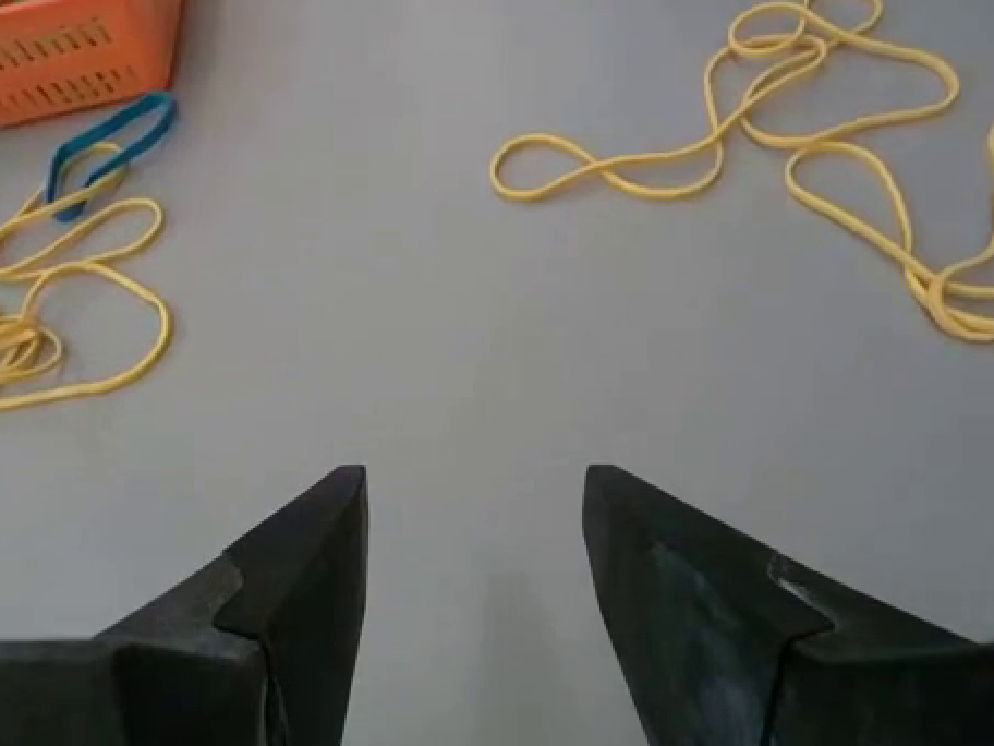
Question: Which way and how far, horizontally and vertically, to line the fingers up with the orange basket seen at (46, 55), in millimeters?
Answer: left 163 / up 82

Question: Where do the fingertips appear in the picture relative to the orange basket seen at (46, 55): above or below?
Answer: below

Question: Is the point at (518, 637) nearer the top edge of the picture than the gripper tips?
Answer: no

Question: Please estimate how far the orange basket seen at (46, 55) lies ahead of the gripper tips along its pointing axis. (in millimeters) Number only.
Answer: 224

